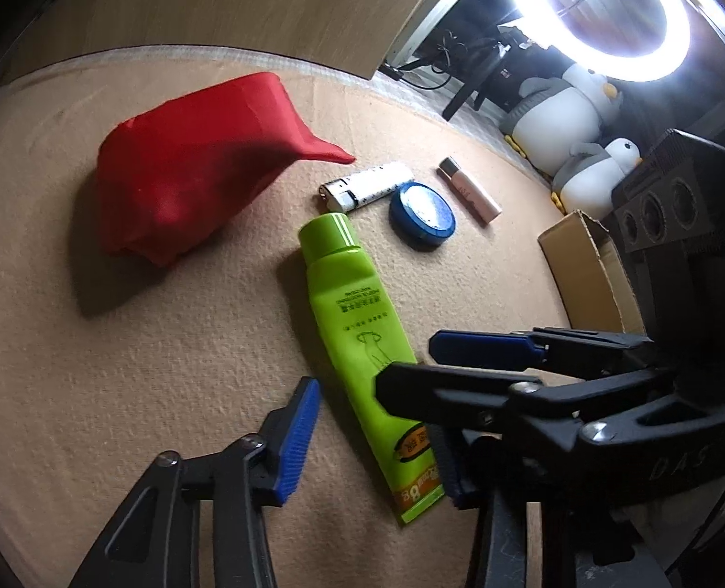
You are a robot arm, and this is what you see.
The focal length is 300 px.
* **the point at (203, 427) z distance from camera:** 106 mm.
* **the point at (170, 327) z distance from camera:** 117 mm.
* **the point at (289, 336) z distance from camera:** 143 mm.
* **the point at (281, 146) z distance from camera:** 119 mm.
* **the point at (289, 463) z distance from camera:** 75 mm.
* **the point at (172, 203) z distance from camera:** 99 mm.
